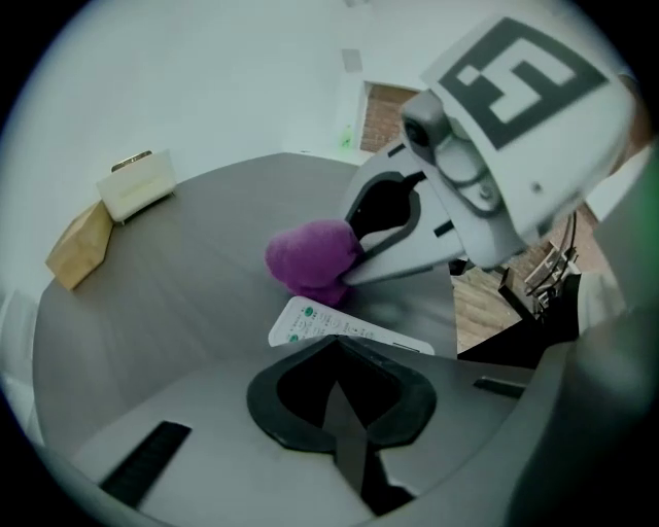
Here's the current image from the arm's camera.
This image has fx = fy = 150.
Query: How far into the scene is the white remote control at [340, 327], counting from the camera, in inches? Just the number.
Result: 4.4
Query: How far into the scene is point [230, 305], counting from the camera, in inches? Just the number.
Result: 5.3
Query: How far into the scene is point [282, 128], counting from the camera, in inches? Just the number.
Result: 26.3
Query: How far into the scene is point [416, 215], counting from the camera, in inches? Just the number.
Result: 4.0
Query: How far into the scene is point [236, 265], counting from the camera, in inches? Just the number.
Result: 6.8
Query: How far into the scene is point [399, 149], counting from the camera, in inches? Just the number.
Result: 4.3
